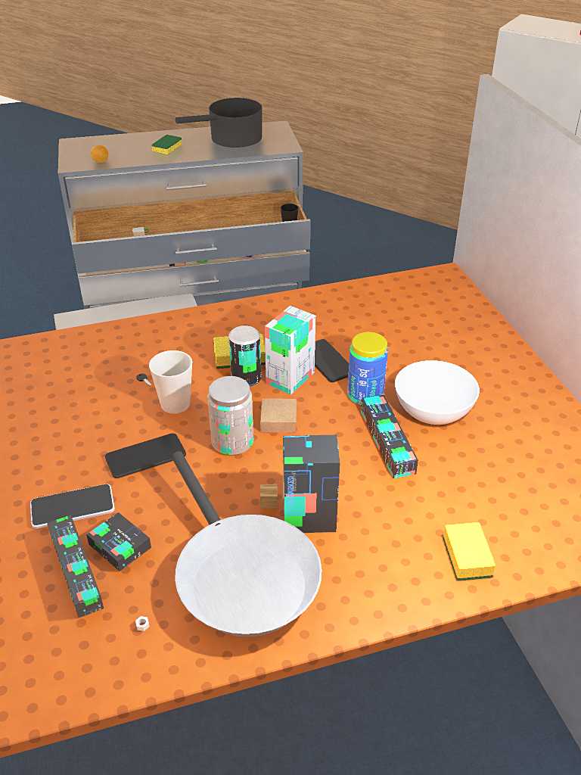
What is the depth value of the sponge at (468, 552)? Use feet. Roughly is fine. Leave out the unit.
5

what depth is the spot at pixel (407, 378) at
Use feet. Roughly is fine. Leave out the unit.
6

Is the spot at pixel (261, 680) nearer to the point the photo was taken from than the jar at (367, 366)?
yes

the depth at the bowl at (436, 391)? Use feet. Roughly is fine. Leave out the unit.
6

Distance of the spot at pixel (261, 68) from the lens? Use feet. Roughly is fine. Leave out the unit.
14

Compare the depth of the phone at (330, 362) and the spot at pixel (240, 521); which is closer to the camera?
spot at pixel (240, 521)

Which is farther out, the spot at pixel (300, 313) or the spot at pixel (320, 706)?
spot at pixel (320, 706)

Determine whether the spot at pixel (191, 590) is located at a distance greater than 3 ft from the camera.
yes

